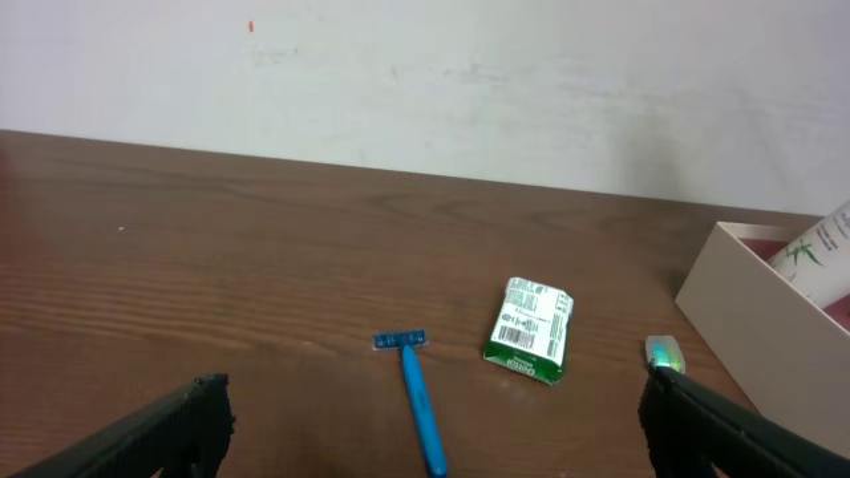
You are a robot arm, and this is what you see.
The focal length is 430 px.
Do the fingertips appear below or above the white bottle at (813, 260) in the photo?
below
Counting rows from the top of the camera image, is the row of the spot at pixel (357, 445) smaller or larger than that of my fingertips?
larger
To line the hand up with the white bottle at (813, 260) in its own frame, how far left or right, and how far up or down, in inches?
right by 10.8 in, then down by 2.9 in
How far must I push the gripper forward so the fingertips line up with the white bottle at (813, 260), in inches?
7.7 in
